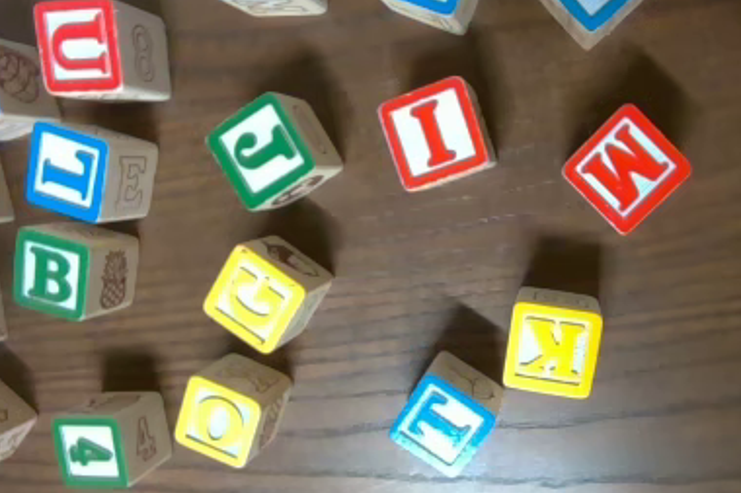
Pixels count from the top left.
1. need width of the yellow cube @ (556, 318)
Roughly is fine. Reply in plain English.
A gripper closing on the yellow cube @ (556, 318) needs an opening of about 30 mm.
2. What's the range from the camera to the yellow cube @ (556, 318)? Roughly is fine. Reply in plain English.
Relative to the camera, the yellow cube @ (556, 318) sits at a depth of 212 mm.
